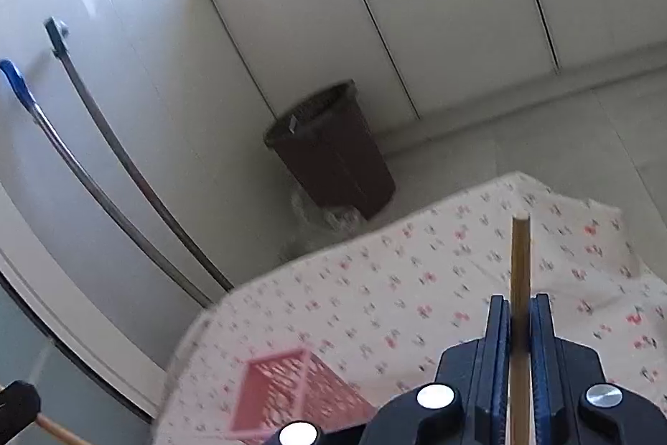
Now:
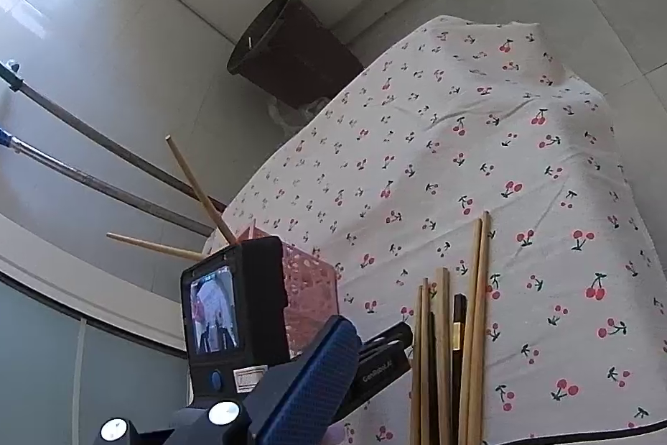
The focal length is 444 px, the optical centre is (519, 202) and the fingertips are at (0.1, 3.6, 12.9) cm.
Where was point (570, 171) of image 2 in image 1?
[665, 376]
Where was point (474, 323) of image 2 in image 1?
out of view
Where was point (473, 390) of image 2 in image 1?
out of view
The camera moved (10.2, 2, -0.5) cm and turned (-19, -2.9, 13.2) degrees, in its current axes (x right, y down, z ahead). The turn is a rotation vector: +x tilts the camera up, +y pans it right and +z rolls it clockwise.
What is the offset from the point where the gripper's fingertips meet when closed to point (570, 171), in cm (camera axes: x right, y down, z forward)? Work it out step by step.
Same point in image 1: (665, 376)
Lens distortion: too large to triangulate
Estimated depth ≈ 31.9 cm
Right of the camera = (x − centre x) × depth ÷ focal length = (570 − 519) × 31.9 ÷ 444 = 3.7 cm
Down from the camera = (y − centre y) × depth ÷ focal length = (171 − 202) × 31.9 ÷ 444 = -2.2 cm
Offset = (right, down, depth) − fingertips = (3.7, -2.2, 31.9) − (0.1, 3.6, 12.9) = (3.6, -5.8, 19.0) cm
If I closed now, would that point be between the fingertips? no
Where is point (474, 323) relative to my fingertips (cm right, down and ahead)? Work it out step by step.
Same point in image 1: out of view, so can't triangulate
Estimated depth ≈ 29.3 cm
Right of the camera ≈ -3.0 cm
Down from the camera ≈ 8.3 cm
Offset = (right, down, depth) − fingertips = (-3.0, 8.3, 29.3) − (0.1, 3.6, 12.9) = (-3.1, 4.7, 16.4) cm
If I closed now, would that point be between the fingertips? no
